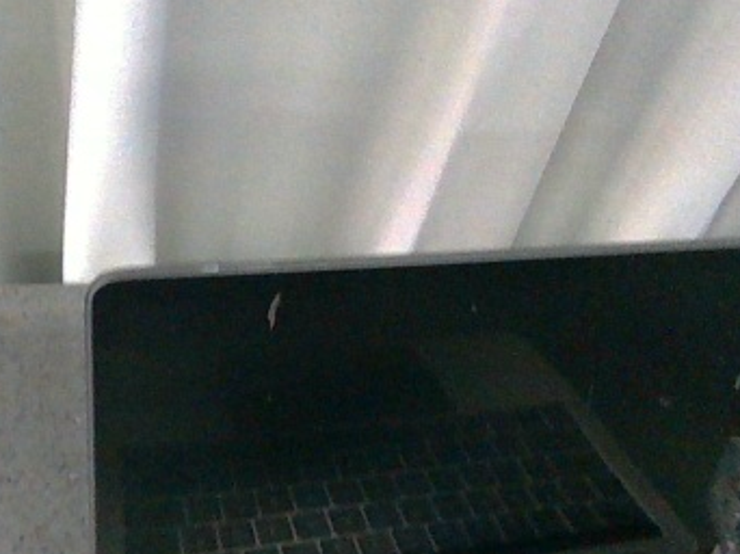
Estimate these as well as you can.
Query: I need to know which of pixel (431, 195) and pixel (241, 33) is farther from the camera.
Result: Pixel (431, 195)
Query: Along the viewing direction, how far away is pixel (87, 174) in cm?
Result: 43.8 cm
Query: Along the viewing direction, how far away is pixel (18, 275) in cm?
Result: 51.0 cm
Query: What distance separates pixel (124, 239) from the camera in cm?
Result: 48.0 cm
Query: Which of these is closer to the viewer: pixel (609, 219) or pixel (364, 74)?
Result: Pixel (364, 74)
